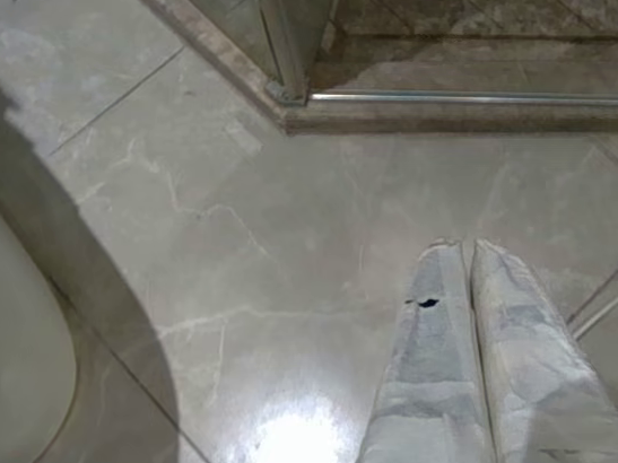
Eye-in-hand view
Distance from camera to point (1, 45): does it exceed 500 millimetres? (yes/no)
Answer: Yes
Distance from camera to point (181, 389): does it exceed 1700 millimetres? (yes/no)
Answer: No
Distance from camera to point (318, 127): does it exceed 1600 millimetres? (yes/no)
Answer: No
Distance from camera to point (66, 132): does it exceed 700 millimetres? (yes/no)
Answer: Yes
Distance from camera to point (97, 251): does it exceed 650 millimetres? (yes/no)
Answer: Yes
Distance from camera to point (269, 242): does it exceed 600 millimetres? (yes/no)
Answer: Yes
